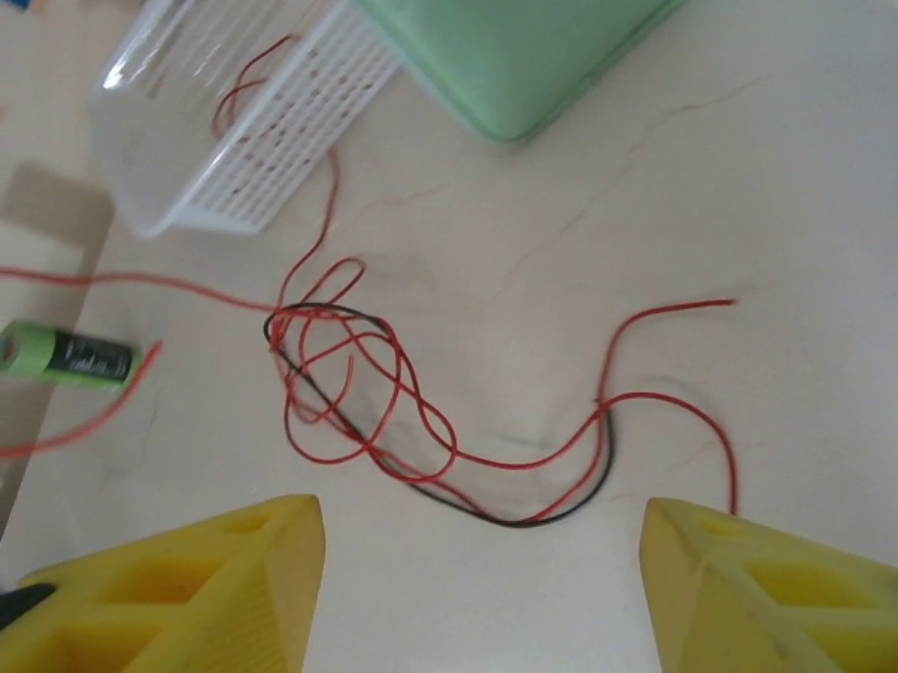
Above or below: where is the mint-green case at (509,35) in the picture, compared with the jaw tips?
above
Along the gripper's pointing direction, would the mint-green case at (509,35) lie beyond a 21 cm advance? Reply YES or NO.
YES
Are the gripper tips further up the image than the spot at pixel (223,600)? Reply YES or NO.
YES
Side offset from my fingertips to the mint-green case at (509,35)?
1.6 cm to the right
